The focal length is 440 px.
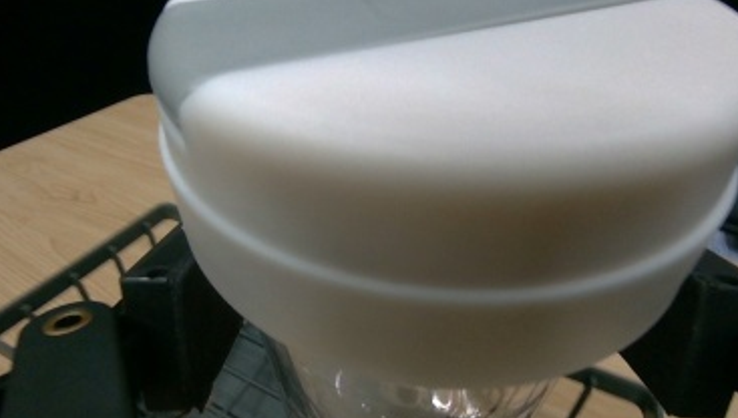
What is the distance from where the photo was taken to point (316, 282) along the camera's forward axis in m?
0.05

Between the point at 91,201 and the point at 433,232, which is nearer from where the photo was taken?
the point at 433,232

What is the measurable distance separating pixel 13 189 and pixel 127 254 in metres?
0.17

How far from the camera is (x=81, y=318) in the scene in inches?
2.54

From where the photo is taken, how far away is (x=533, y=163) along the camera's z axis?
0.04m

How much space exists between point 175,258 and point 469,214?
0.05 meters

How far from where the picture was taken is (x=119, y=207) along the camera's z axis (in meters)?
0.39

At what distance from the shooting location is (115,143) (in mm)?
476

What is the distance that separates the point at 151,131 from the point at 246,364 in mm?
359

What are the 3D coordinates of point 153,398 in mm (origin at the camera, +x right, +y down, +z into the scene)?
(-36, 32, 73)

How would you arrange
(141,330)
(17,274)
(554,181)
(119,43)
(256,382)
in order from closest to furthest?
1. (554,181)
2. (141,330)
3. (256,382)
4. (17,274)
5. (119,43)

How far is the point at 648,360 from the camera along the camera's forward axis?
7.8cm

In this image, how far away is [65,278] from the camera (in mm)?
185

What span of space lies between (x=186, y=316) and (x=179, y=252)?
1.1 cm

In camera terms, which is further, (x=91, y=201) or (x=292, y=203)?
(x=91, y=201)

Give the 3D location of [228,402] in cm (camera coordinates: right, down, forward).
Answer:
(-7.3, 10.1, 22.9)

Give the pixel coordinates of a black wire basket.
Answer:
(73, 284)

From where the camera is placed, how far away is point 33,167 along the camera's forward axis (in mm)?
432
